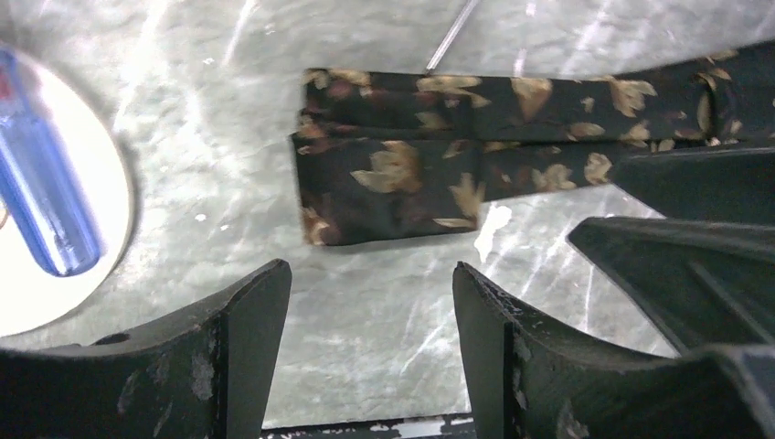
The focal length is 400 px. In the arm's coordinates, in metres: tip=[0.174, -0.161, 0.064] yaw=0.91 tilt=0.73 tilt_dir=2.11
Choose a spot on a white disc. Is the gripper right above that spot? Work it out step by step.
White disc: pixel (38, 296)
Going straight down, the gripper lands at: (342, 233)
Offset right in the image ≈ -0.129 m
Offset up in the image ≈ -0.018 m
Image right, in the arm's axes = (cos(yaw), sin(yaw)) = (cos(0.91), sin(0.91)) = (0.614, 0.790)
Image up, in the arm's axes = (-sin(yaw), cos(yaw)) = (-0.790, 0.614)
Move = offset right * image right + offset up * image up = -0.129 * (0.614, 0.790) + (-0.018) * (-0.790, 0.614) = (-0.065, -0.113) m
New position = tip + move = (0.174, -0.161) + (-0.065, -0.113) = (0.109, -0.274) m
Length of the move = sqrt((-0.065)^2 + (-0.113)^2) = 0.130 m
Lined up (within 0.02 m)? 0.130 >= 0.02, so no
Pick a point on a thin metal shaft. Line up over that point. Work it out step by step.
Thin metal shaft: pixel (437, 57)
Going straight down, the gripper lands at: (342, 233)
Offset right in the image ≈ 0.047 m
Offset up in the image ≈ 0.086 m
Image right, in the arm's axes = (cos(yaw), sin(yaw)) = (cos(0.91), sin(0.91)) = (0.614, 0.790)
Image up, in the arm's axes = (-sin(yaw), cos(yaw)) = (-0.790, 0.614)
Move = offset right * image right + offset up * image up = 0.047 * (0.614, 0.790) + 0.086 * (-0.790, 0.614) = (-0.039, 0.090) m
New position = tip + move = (0.174, -0.161) + (-0.039, 0.090) = (0.135, -0.071) m
Length of the move = sqrt((-0.039)^2 + 0.090^2) = 0.098 m
Lined up already (within 0.02 m)? 0.098 >= 0.02, so no
